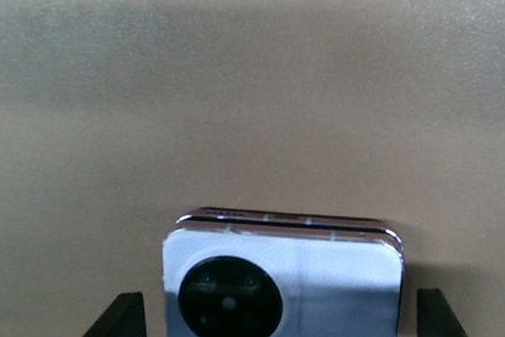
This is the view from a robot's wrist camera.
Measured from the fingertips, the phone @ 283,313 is 21 millimetres away.
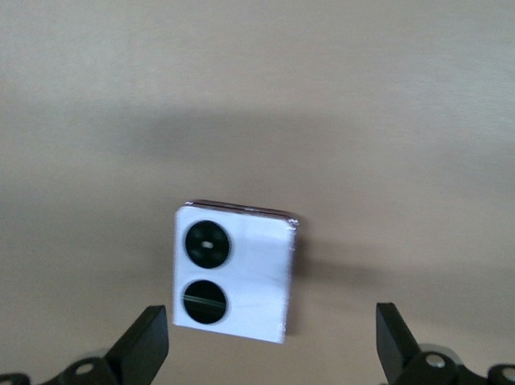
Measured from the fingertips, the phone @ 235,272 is 62 millimetres away.
